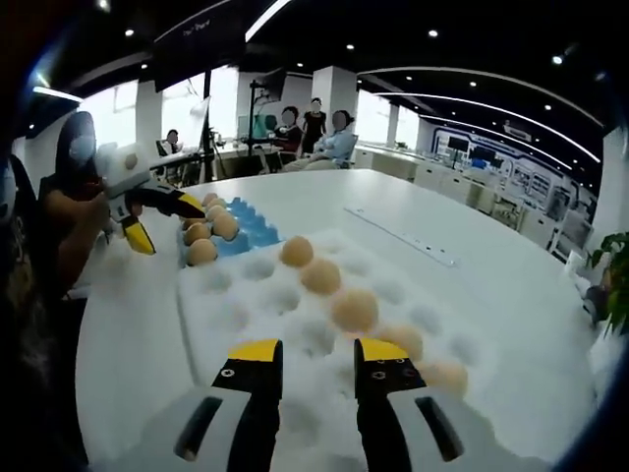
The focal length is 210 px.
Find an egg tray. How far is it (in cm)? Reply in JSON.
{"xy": [257, 233], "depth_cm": 31.2}
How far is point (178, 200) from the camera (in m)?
0.226
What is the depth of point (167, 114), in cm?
282.2
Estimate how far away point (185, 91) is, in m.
2.788
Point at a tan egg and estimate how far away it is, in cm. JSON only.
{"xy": [298, 253], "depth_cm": 23.8}
